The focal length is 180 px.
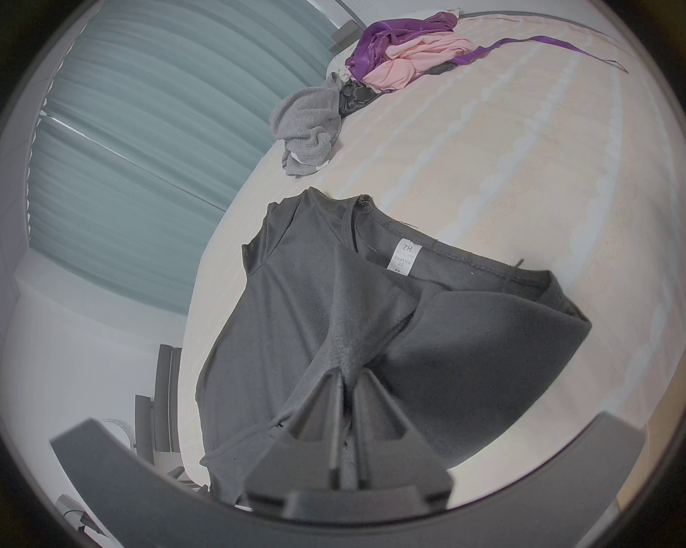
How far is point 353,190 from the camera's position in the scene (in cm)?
21.6

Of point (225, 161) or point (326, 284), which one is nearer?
point (326, 284)

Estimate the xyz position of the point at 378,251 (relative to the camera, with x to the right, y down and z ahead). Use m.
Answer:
(0.031, -0.019, 0.156)

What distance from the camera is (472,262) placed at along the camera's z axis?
105 mm

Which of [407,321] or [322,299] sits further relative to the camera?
[322,299]

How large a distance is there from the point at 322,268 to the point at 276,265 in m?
0.104

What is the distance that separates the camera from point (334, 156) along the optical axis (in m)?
0.292

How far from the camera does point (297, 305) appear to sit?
0.201 metres

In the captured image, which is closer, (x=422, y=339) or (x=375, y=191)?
(x=422, y=339)

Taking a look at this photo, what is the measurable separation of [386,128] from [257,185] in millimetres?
595

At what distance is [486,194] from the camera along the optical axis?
111 mm

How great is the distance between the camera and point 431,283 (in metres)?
0.117

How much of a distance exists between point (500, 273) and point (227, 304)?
467 mm

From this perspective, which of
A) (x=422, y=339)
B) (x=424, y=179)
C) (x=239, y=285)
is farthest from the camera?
(x=239, y=285)

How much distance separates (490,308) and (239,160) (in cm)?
165.8

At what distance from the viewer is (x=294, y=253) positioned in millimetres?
244

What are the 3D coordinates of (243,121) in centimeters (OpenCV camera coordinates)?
(-70.8, -109.2, 98.9)

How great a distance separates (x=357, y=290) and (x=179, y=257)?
84.20 inches

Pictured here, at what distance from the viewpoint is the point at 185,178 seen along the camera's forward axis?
1077 millimetres

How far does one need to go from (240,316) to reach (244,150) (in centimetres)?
142.7

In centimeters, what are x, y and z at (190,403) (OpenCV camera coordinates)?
(-50.0, 42.4, 42.0)

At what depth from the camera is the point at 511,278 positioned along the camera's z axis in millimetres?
85

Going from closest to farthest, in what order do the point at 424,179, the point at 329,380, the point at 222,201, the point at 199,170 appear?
the point at 329,380
the point at 424,179
the point at 199,170
the point at 222,201
